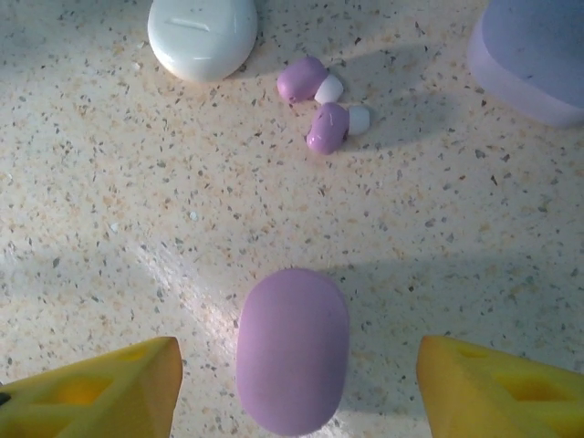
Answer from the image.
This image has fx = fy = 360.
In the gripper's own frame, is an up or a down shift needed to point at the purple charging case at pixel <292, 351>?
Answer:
down
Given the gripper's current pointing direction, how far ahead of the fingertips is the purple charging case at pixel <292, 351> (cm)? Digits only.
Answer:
2.4
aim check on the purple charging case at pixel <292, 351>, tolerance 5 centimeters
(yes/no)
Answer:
Yes
